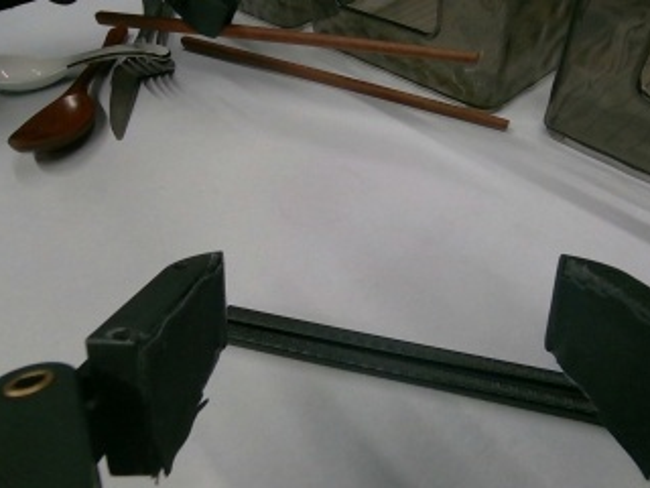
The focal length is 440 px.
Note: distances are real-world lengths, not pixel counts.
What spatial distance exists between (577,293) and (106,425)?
86 mm

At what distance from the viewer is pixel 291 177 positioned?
8.40 inches

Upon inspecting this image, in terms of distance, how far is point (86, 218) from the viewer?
0.714 feet

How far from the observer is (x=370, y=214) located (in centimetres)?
18.9

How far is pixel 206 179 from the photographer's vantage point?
8.78 inches

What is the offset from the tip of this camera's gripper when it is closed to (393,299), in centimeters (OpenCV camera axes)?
(1.1, 1.2, 4.7)

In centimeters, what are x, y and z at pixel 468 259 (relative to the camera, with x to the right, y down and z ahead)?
(5.4, 0.6, 16.5)

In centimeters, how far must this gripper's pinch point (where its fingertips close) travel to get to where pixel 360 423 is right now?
4.9

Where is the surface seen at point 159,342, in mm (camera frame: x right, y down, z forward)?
(-24, 14, 66)

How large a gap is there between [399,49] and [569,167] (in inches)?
4.05

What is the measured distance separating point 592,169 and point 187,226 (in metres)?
0.180

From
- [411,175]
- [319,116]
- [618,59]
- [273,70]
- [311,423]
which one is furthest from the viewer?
[273,70]

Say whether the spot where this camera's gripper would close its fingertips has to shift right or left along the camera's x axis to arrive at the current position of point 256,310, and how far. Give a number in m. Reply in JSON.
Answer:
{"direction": "left", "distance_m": 0.039}

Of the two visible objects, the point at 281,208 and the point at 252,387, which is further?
the point at 281,208

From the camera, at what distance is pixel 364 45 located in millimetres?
237

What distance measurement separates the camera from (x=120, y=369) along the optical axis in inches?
2.46

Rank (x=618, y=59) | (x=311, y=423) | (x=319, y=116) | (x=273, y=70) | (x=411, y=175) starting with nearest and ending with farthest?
(x=311, y=423) → (x=618, y=59) → (x=411, y=175) → (x=319, y=116) → (x=273, y=70)

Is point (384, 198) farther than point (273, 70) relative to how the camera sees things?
No

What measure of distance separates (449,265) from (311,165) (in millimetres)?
88

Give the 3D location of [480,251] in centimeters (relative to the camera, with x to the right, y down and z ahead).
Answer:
(5.9, 0.3, 16.6)

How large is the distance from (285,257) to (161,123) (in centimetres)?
14.2

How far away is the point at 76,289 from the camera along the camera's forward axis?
187 mm

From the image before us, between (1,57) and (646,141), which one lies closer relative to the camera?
(646,141)

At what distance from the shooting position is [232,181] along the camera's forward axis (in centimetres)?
21.9

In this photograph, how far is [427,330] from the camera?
148mm

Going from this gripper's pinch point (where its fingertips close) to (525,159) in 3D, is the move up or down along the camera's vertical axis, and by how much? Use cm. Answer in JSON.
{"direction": "up", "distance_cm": 4.7}
